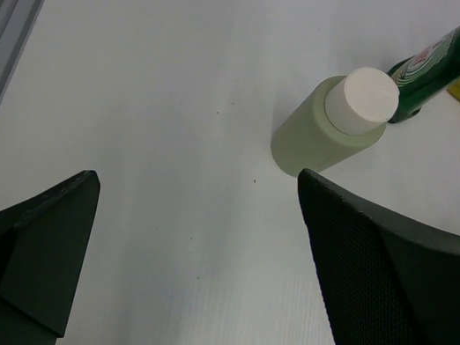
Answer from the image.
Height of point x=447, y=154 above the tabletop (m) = 0.000
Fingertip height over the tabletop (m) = 0.228
